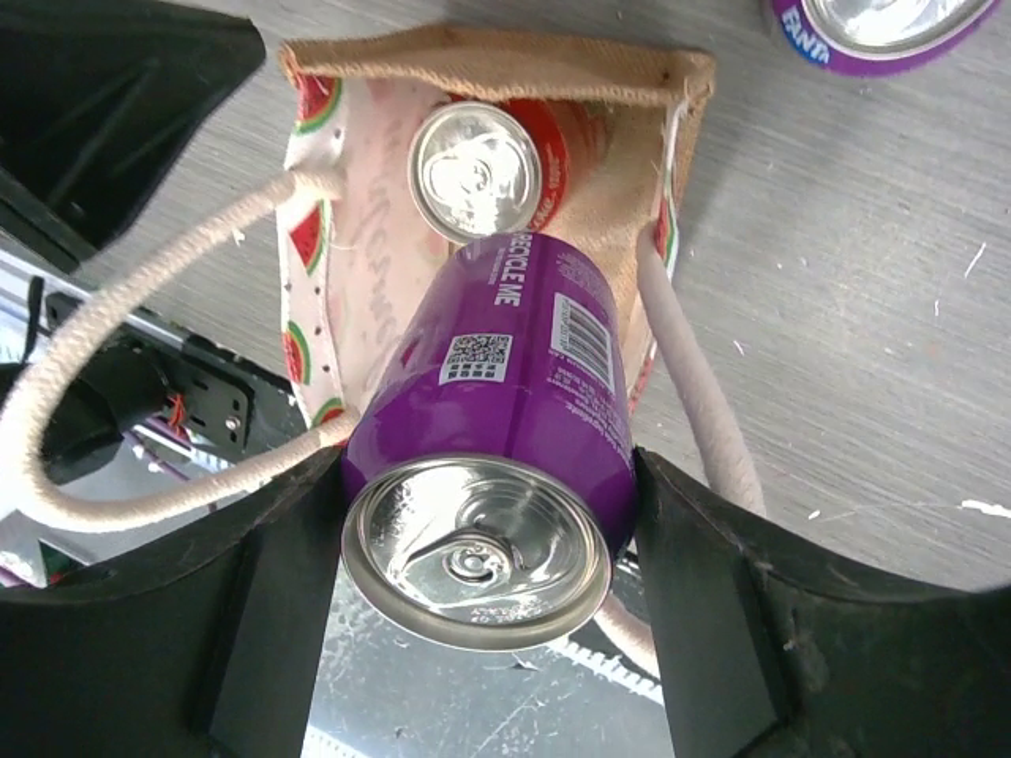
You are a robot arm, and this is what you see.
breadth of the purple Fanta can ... 6 cm.
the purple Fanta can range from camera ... 12 cm.
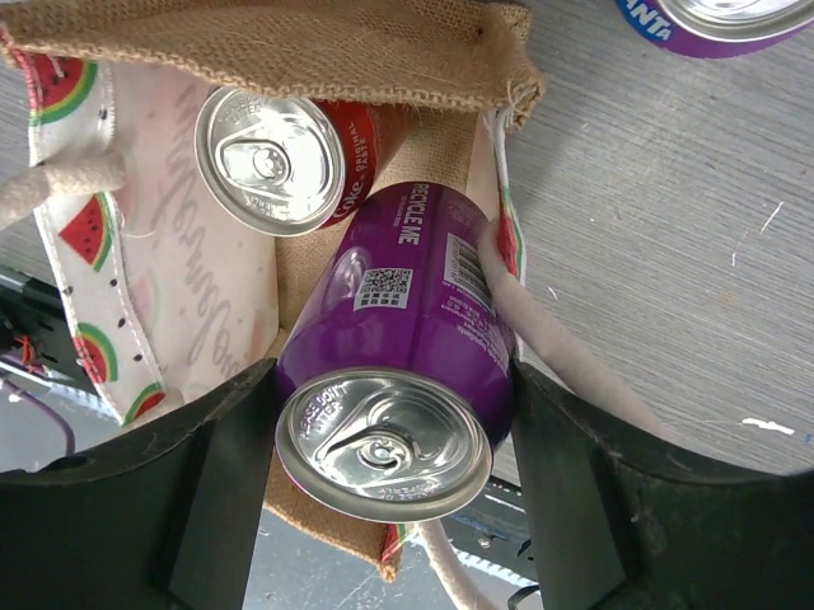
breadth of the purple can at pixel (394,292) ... 6 cm.
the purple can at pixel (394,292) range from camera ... 12 cm.
